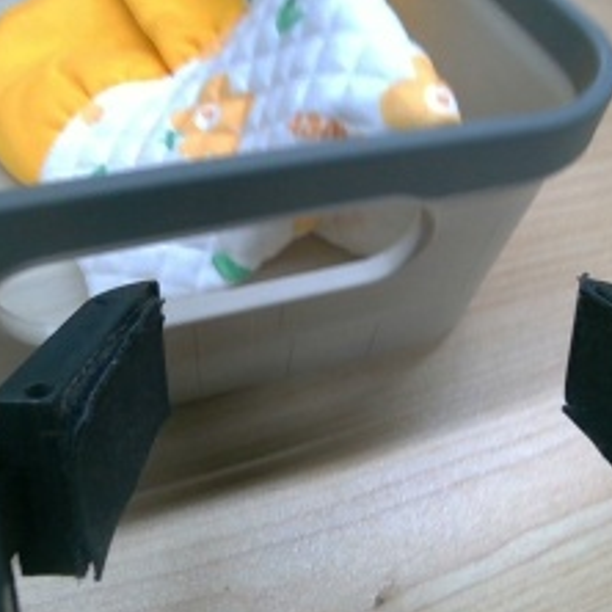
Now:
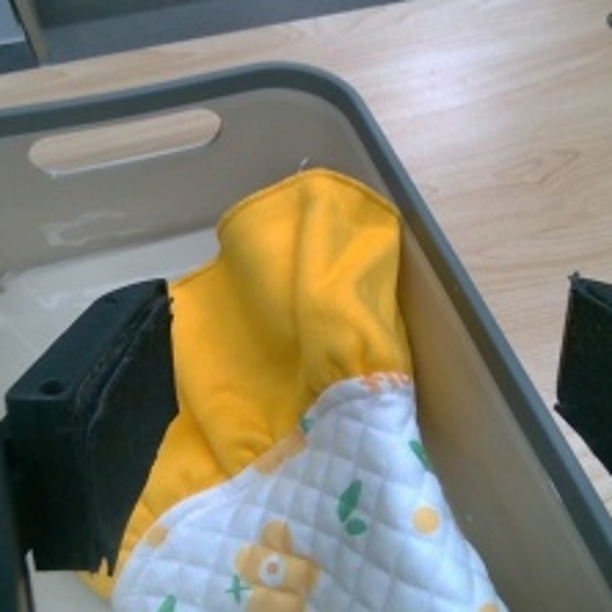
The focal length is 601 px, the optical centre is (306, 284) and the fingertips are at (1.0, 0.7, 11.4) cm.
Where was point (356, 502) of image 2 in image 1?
out of view
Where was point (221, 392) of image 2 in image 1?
[168, 5]
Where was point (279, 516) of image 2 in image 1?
[219, 72]
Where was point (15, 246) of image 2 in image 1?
out of view
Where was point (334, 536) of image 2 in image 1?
[272, 50]
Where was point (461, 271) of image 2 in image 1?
out of view
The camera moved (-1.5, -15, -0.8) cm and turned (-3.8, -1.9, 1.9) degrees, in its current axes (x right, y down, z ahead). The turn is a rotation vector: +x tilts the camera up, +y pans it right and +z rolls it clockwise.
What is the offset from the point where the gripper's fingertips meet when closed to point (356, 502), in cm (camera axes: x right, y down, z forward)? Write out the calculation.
Same point in image 1: out of view, so can't triangulate
Depth by eye ~ 16.8 cm
Right of the camera = (x - centre x) * depth / focal length = (356 - 306) * 16.8 / 601 = 1.4 cm
Down from the camera = (y - centre y) * depth / focal length = (502 - 284) * 16.8 / 601 = 6.1 cm
From the fingertips = (right, down, depth) - fingertips = (1.4, 6.1, 16.8) - (1.0, 0.7, 11.4) = (0.4, 5.4, 5.4) cm
Between the fingers? no
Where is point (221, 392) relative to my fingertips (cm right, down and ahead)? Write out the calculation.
Same point in image 1: (168, 5)
Lens distortion: small
With the camera's turn undone = (168, 5) rotated by (3.8, 1.9, -1.9) degrees = (175, -38)
Disparity in y = -38 - 392 = -430 px
Pixels from centre = -38 - 284 = -322 px
Depth = (focal length * move down - pixels from centre * move ahead) / disparity = (601 * (-15) - (-322) * (-0.8)) / (-430) = (-9015 - 257.6) / (-430) = -9272.6 / (-430) = 21.6 cm
Right of the camera = (x - centre x) * depth / focal length = (221 - 306) * 21.6 / 601 = -3.1 cm
Down from the camera = (y - centre y) * depth / focal length = (392 - 284) * 21.6 / 601 = 3.9 cm
From the fingertips = (right, down, depth) - fingertips = (-3.1, 3.9, 21.6) - (1.0, 0.7, 11.4) = (-4.1, 3.2, 10.2) cm
Between the fingers? no
